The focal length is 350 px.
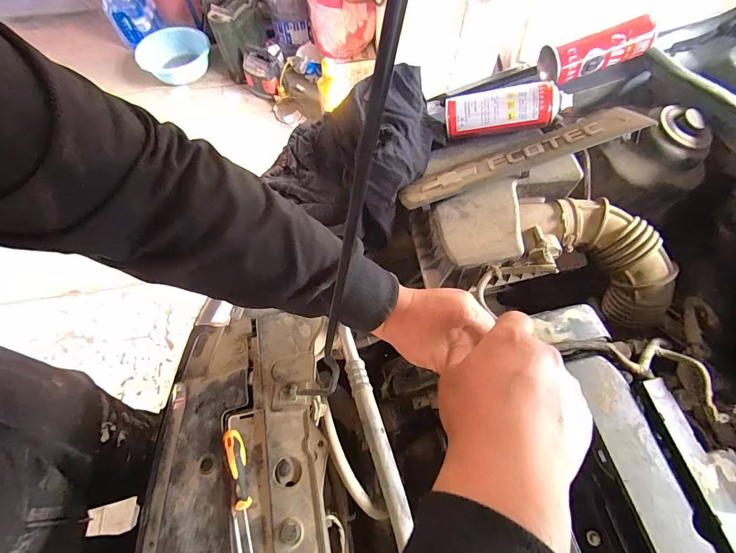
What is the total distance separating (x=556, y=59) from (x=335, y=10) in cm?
122.9

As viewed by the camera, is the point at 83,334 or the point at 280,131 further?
the point at 280,131

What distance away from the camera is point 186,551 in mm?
386

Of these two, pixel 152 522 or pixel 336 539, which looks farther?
pixel 336 539

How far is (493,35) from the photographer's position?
1.42 metres

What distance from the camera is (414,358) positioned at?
1.257 ft

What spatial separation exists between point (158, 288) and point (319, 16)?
1.31 metres

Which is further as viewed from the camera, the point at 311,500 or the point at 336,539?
the point at 336,539

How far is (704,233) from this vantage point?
627mm

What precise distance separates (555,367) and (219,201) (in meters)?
0.29

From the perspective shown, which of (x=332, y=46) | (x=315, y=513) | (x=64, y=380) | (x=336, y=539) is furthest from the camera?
(x=332, y=46)

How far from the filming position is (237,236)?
29.8 centimetres

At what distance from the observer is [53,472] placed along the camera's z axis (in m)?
0.45

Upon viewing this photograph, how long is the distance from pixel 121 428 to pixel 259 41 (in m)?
1.74

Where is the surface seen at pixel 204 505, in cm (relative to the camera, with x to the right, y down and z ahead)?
(-18.8, 26.2, 40.4)

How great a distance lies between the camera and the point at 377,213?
53.4 centimetres

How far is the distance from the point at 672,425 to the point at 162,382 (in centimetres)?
135.7

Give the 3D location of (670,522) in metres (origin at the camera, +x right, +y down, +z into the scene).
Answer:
(0.325, 0.265, 0.382)

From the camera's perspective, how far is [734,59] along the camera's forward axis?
559 millimetres

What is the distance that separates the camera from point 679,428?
1.375ft

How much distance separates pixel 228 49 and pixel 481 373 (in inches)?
78.19

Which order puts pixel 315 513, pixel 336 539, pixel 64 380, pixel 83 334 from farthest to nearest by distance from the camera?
pixel 83 334 → pixel 64 380 → pixel 336 539 → pixel 315 513

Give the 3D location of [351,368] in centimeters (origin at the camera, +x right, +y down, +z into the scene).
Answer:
(-2.2, 12.0, 46.0)
